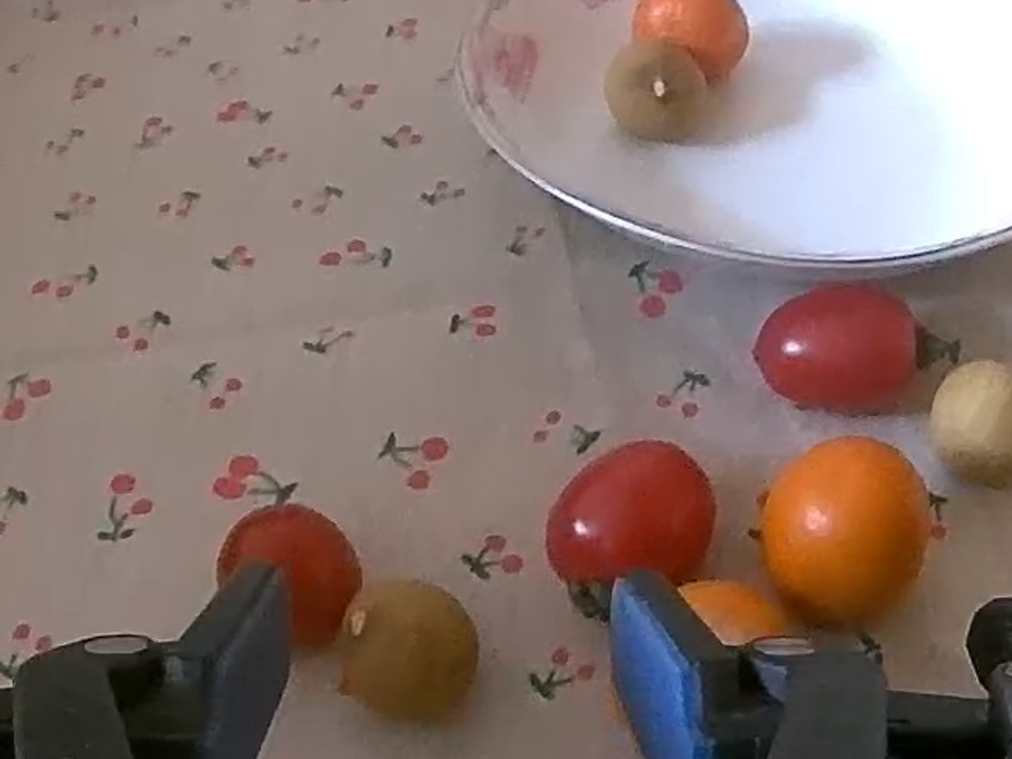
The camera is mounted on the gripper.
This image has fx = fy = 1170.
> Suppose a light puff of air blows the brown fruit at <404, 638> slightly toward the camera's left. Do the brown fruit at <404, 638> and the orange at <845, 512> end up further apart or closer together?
further apart
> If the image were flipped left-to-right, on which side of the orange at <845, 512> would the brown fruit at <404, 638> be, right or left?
right
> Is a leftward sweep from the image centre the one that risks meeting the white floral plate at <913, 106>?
no
